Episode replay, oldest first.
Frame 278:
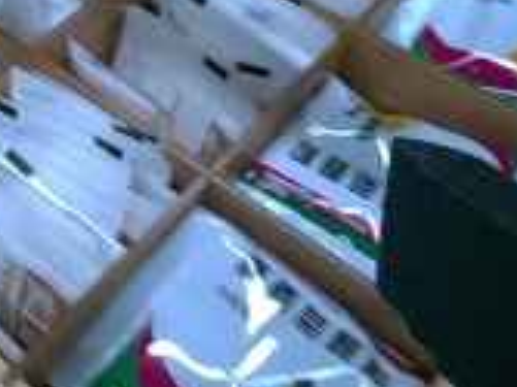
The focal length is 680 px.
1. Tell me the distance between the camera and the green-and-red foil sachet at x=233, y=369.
15.7 centimetres
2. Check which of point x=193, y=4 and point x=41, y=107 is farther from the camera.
point x=193, y=4
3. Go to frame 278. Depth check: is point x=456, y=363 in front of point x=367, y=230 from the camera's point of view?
yes
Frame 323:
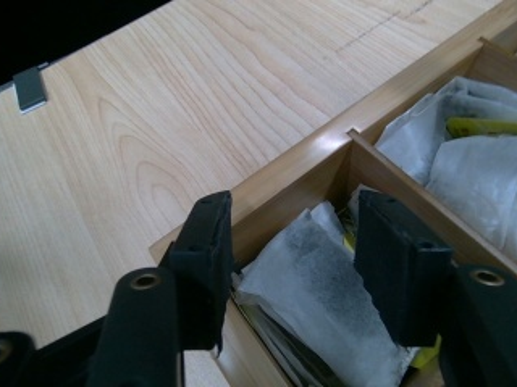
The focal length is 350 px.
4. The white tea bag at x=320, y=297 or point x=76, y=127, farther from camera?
point x=76, y=127
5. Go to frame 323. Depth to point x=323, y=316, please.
10.3 centimetres
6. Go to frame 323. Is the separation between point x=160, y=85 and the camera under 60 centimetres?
yes
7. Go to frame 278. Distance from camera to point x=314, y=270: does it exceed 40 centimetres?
no
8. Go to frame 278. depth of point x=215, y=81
19.5 centimetres
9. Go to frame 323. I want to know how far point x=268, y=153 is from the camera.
21.6 centimetres
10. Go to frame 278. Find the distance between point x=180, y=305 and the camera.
16.3 centimetres
